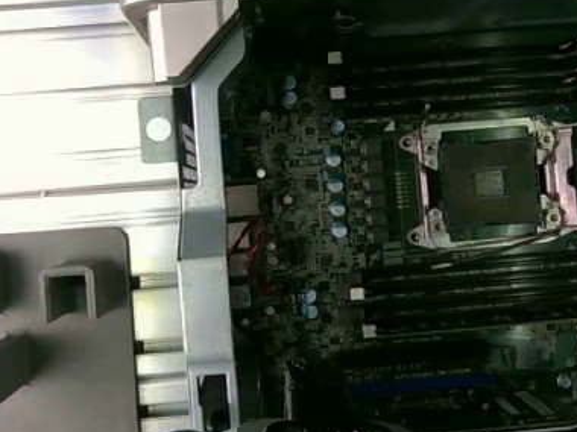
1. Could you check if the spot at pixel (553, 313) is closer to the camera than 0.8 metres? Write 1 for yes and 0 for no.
1
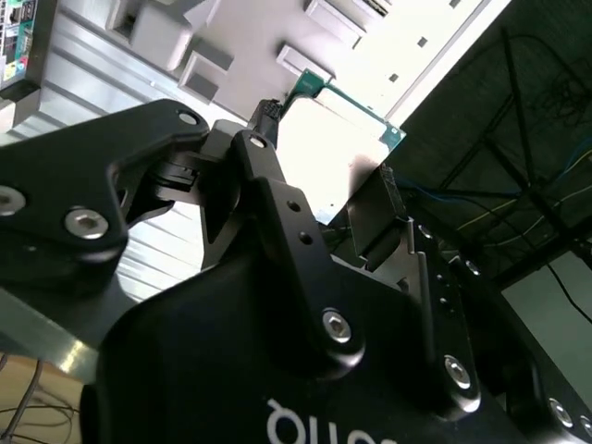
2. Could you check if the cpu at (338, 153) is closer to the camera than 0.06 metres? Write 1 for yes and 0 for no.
0
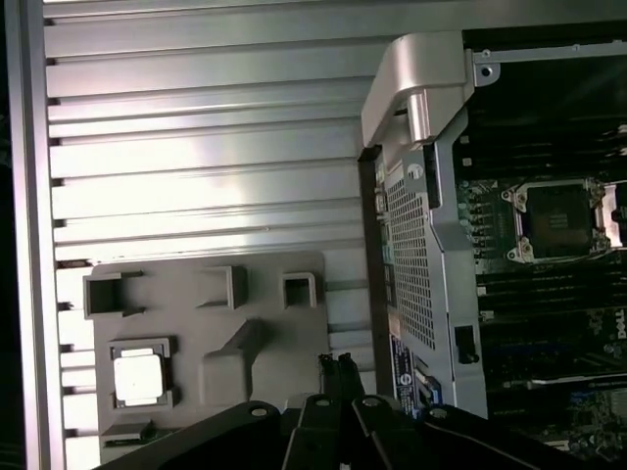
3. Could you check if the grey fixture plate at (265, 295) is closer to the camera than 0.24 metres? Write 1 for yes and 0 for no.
0
